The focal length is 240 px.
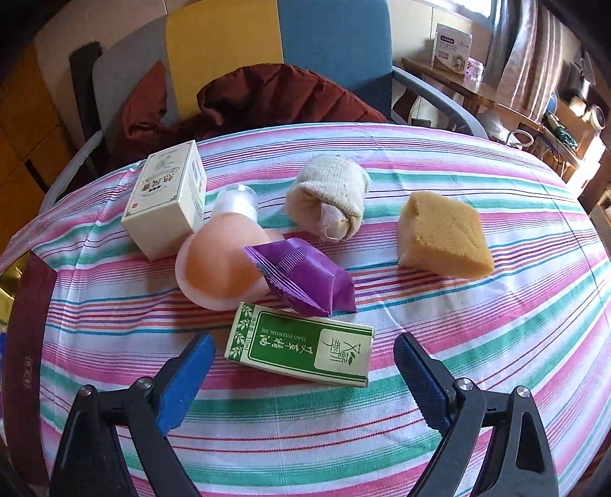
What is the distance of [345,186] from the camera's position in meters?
0.151

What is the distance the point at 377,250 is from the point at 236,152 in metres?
0.198

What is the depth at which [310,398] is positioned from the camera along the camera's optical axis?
118 millimetres

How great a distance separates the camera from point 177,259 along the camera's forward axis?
0.142 m

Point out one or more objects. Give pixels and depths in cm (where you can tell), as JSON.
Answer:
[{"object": "green essential oil box", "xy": [302, 350], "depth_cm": 10.6}, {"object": "peach jelly cup", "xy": [218, 268], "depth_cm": 12.7}, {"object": "yellow sponge", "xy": [443, 233], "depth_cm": 13.5}, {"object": "rolled sock", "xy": [332, 195], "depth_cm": 14.4}, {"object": "white carton", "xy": [168, 203], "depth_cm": 13.3}, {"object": "wooden side table", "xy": [466, 88]}]

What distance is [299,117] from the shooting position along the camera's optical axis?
0.372 m

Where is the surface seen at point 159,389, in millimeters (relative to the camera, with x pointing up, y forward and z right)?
(-43, 63, -51)

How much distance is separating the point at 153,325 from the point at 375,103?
89.3 centimetres

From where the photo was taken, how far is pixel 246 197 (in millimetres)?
160

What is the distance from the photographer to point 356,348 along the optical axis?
0.344 feet

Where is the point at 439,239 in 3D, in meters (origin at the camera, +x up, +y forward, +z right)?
(0.017, 0.133, 0.087)

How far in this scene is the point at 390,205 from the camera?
195 mm

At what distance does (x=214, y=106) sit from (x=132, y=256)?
36.6cm

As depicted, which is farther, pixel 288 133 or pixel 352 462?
pixel 288 133

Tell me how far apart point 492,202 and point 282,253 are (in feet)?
0.819

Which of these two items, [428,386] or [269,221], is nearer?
[428,386]

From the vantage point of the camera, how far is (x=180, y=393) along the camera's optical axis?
72 mm

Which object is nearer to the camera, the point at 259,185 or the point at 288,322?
the point at 288,322
